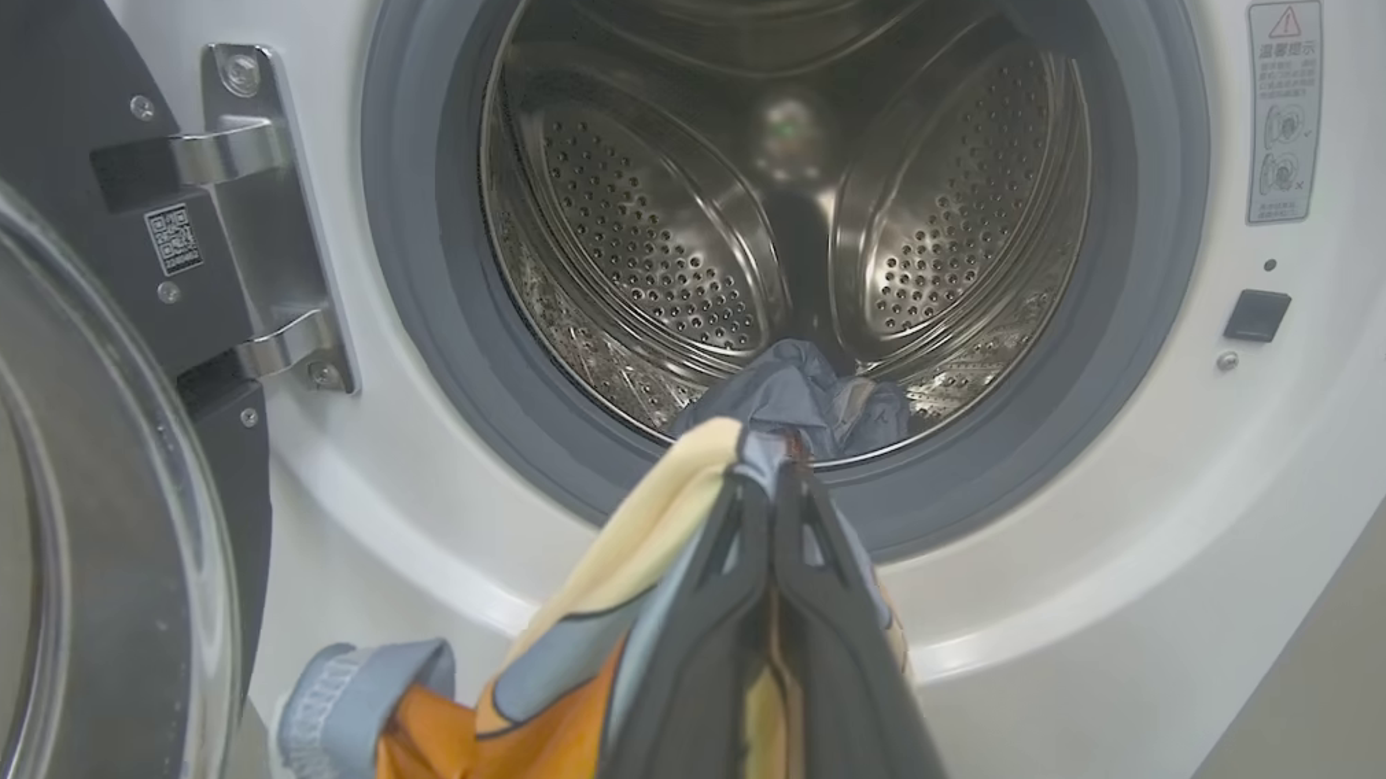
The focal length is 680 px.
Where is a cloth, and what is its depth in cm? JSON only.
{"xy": [782, 395], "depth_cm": 49.0}
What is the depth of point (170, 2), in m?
0.219
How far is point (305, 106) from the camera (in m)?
0.242
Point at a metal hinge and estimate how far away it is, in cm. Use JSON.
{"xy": [233, 159], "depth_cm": 22.9}
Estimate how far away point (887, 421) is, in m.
0.448
